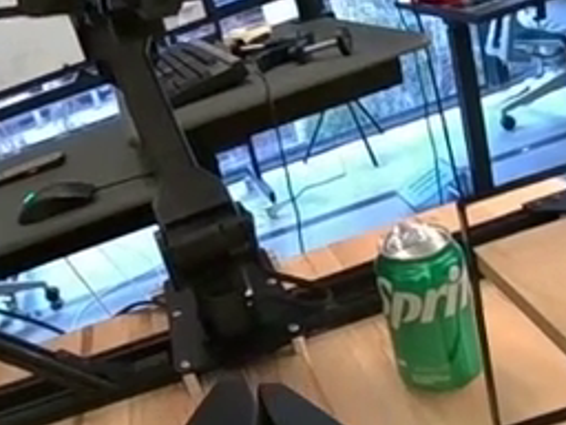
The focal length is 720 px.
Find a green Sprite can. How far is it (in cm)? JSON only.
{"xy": [421, 273], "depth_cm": 50.4}
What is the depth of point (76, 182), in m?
1.12
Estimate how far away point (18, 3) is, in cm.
34.7
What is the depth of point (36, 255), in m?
1.06
